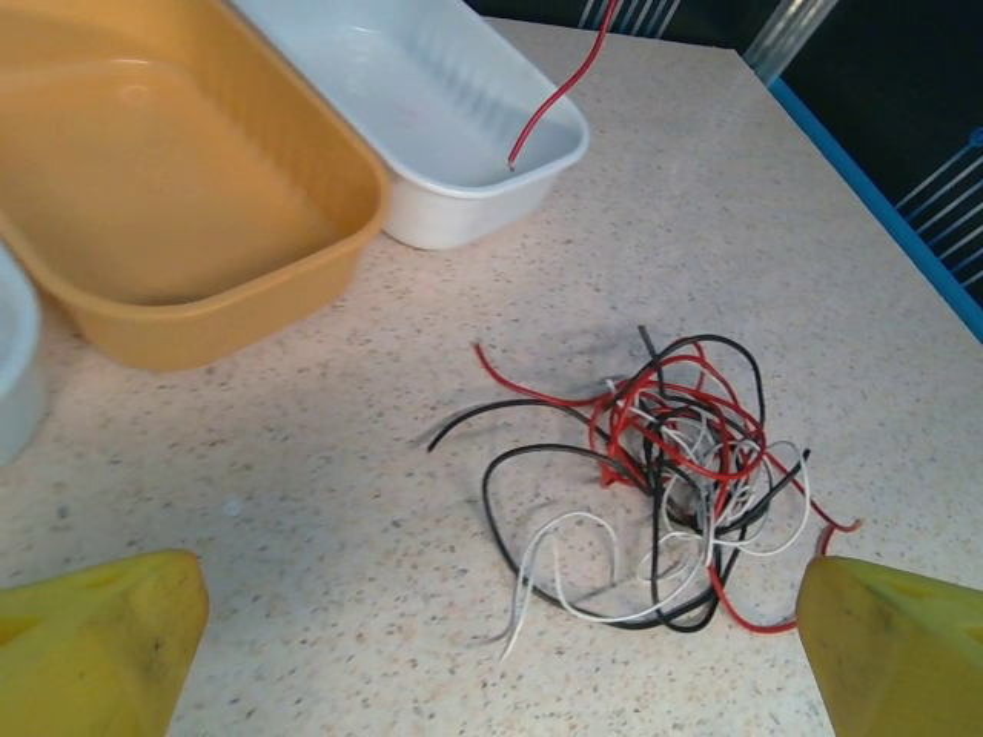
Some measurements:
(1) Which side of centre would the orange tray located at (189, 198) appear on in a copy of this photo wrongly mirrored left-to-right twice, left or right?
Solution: Left
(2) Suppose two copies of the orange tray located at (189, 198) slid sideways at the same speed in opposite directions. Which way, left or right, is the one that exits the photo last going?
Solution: Right
